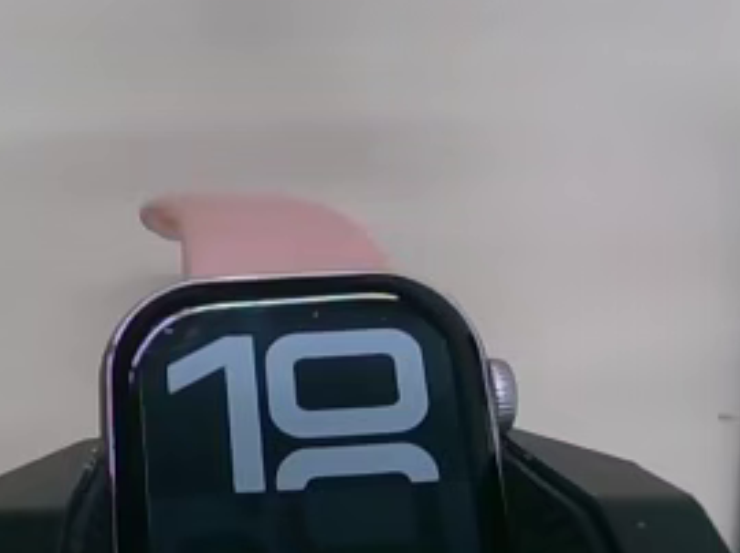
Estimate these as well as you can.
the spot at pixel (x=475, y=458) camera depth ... 92 mm
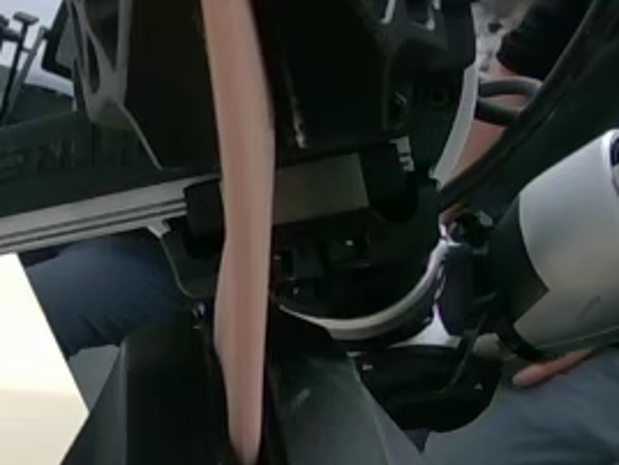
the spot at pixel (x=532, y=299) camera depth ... 338 mm
